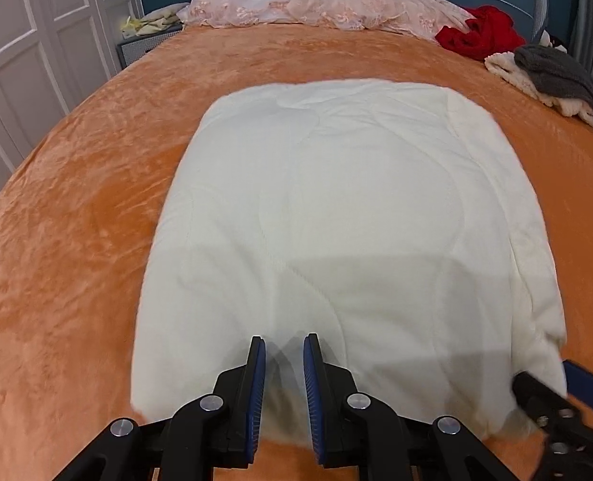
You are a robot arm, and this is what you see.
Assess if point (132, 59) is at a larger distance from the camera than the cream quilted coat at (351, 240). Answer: yes
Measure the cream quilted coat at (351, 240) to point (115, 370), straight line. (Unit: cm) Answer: 18.2
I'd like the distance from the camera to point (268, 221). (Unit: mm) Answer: 145
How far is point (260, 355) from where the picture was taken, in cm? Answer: 10.1
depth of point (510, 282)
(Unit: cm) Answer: 12.0
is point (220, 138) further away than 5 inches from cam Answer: yes
